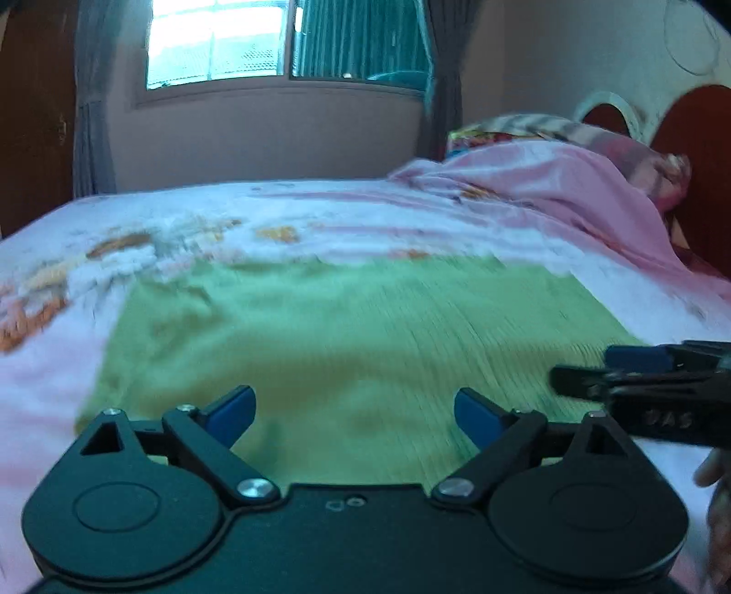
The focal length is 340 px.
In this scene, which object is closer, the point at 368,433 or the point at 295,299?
the point at 368,433

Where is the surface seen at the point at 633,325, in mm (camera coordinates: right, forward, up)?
(296, 274, -16)

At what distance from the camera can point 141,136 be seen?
1.32 meters

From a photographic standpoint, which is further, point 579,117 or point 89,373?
point 579,117

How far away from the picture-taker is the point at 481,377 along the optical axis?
202 mm

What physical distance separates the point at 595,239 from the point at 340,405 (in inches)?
24.82

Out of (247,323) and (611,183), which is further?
(611,183)

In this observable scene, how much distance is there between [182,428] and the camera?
3.17 inches

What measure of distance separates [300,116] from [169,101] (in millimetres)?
699

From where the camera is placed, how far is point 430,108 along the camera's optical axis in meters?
1.49

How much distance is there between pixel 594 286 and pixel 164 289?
489 millimetres

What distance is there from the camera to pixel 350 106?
4.860 ft

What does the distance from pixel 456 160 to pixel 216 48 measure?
1.52 metres

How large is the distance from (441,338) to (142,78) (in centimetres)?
194.7

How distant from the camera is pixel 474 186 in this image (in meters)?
0.74

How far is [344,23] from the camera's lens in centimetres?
160.6

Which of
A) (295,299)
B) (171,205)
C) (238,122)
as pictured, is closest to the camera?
(295,299)

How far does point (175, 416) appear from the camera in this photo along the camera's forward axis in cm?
8.7

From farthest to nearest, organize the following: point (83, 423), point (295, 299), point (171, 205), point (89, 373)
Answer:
point (171, 205) → point (295, 299) → point (89, 373) → point (83, 423)

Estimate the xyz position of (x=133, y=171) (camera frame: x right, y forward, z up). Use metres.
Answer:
(-1.158, 1.381, 0.720)

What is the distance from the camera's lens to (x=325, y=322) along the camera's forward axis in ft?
0.82

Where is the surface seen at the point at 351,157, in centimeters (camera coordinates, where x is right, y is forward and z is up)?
(-2.3, 159.3, 76.6)

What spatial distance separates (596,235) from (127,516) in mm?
764
